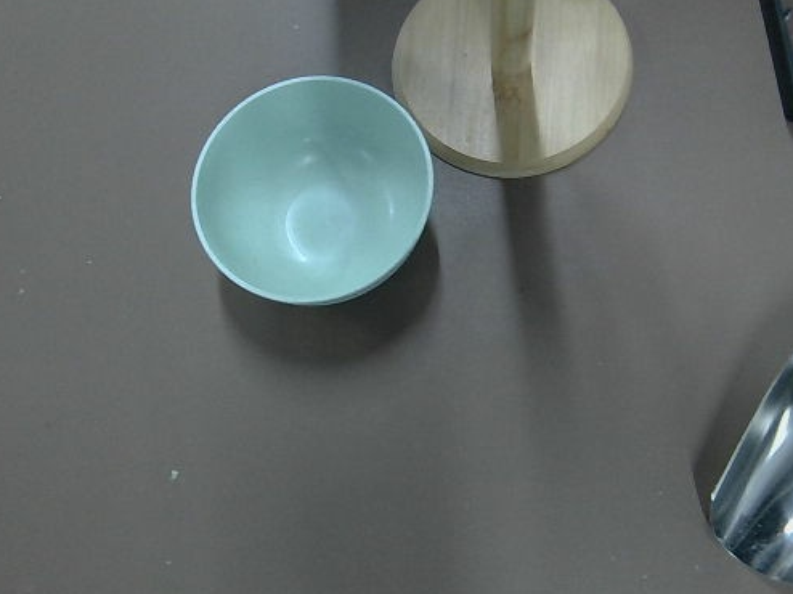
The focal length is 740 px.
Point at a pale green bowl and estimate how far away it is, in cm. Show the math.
Position in the image: (312, 191)
Opposite edges: (191, 191), (432, 191)
Apparent size = 432 - 191 = 241 px
Real size: about 13.4 cm
Depth = focal length * real size / apparent size = 740 * 13.4 / 241 = 41.1 cm
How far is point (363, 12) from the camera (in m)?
0.49
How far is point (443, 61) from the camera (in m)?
0.47
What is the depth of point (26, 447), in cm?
44.2
